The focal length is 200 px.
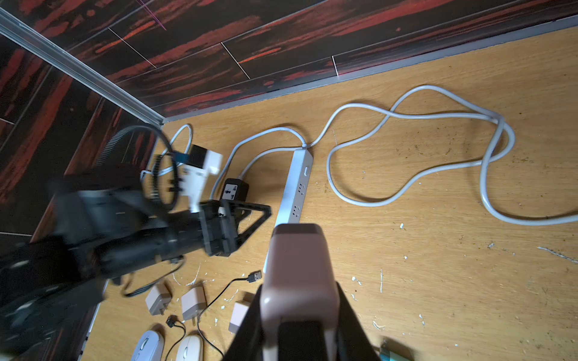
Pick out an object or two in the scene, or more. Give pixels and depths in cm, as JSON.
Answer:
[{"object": "pink charger", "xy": [296, 256], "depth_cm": 8.1}]

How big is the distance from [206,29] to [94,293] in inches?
18.38

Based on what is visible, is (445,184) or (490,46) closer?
(445,184)

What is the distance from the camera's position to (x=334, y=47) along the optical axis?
0.431m

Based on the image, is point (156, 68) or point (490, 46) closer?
point (490, 46)

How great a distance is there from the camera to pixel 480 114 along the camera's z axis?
0.333 meters

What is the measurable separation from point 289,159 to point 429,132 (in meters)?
0.272

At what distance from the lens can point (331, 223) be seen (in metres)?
0.375

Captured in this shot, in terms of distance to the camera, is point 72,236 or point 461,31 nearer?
point 72,236

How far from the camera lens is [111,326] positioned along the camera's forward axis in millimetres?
506

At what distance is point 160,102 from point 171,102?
3.8cm

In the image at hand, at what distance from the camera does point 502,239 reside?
275 millimetres

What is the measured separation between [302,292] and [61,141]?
0.810 metres

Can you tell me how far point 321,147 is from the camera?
436mm

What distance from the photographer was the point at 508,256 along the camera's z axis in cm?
26.8

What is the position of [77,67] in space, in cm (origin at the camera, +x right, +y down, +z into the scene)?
(-60.4, -29.1, 56.7)

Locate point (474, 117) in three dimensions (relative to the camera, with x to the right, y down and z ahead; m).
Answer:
(0.304, -0.096, 0.336)

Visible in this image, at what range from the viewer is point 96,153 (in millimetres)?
619
